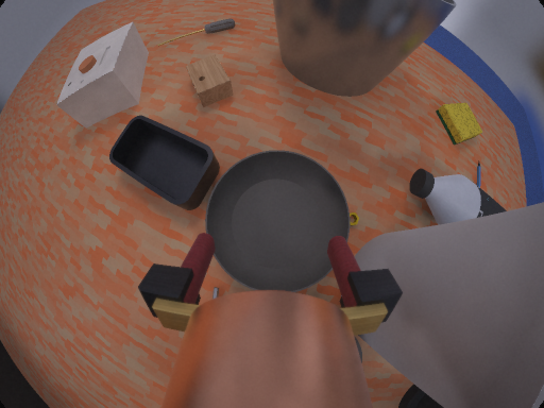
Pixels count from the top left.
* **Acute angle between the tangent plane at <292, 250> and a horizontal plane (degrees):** 0 deg
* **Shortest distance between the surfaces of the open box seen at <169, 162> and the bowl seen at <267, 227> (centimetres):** 1.5 cm
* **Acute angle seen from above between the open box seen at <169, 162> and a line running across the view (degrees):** 28 deg
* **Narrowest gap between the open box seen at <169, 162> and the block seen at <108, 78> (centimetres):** 5.5 cm
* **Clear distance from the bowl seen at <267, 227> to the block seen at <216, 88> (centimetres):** 10.2 cm
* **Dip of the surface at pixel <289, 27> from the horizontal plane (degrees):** 81 deg
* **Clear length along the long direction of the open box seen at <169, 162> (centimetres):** 11.3 cm
